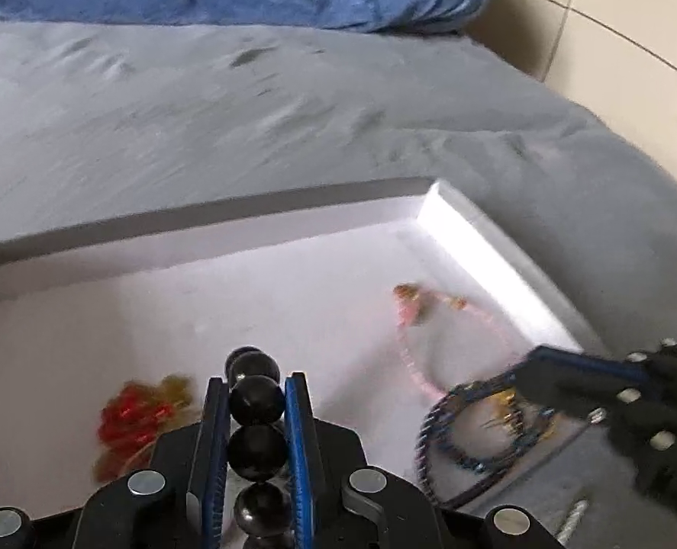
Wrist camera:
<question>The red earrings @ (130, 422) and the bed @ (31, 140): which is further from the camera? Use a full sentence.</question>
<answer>Of the red earrings @ (130, 422) and the bed @ (31, 140), the camera is farther from the bed.</answer>
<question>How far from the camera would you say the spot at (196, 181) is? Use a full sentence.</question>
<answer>The spot at (196, 181) has a depth from the camera of 32.3 cm.</answer>
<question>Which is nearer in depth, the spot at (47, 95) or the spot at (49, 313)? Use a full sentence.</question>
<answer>The spot at (47, 95) and the spot at (49, 313) differ in depth, and the closer of them is the spot at (49, 313).</answer>
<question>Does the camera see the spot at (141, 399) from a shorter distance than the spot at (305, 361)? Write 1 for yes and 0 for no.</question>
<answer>1</answer>
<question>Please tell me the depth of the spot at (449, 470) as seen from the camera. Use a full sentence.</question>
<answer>Seen from the camera, the spot at (449, 470) lies at a depth of 19.7 cm.</answer>
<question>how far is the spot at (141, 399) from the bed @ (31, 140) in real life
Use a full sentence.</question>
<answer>Measured point to point, the bed @ (31, 140) and the spot at (141, 399) are 27.4 cm apart.</answer>
